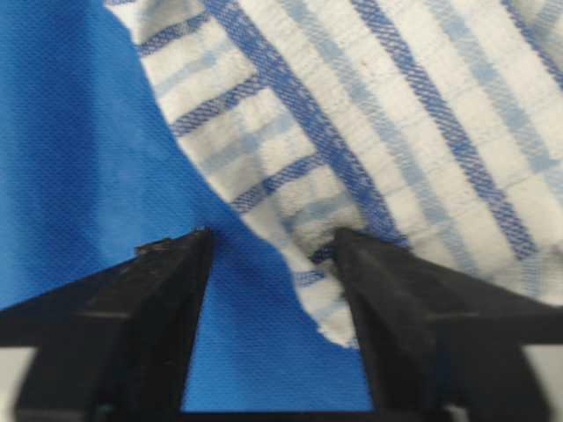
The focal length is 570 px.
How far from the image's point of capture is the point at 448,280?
10.2cm

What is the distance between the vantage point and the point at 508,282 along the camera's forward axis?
5.73 inches

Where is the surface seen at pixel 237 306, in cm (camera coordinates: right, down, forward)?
(-1.1, 2.3, 15.1)

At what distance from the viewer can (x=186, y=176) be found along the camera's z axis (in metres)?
0.143

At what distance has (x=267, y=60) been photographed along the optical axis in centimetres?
12.4

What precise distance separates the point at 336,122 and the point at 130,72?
52mm

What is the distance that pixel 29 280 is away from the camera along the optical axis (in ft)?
0.491

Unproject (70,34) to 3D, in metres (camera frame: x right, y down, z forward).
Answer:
(-0.048, -0.043, 0.133)

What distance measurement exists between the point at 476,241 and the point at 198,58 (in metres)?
0.074

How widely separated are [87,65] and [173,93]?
2.5 centimetres

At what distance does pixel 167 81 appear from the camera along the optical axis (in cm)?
12.8

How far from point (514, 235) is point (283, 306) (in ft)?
0.195

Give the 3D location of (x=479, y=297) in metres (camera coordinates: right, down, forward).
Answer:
(0.032, 0.013, 0.092)

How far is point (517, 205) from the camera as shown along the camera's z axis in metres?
0.124

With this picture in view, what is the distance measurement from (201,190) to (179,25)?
0.040m

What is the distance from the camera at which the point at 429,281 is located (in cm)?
10.2

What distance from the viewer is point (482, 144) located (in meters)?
0.122
